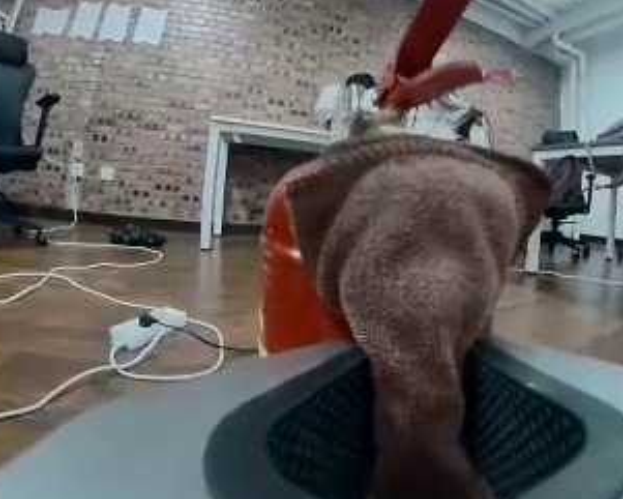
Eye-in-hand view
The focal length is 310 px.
**Depth reading at the surface at <274, 110>? Report lengths in cm. No need to be exact. Write numbers in words.**
Two hundred thirteen centimetres

**which one is more distant the surface at <506, 25> or the surface at <168, 38>**
The surface at <506, 25>

**camera to the surface at <172, 100> distance pls
Report lengths in cm. No need to be exact. Write numbers in words.**
Two hundred one centimetres

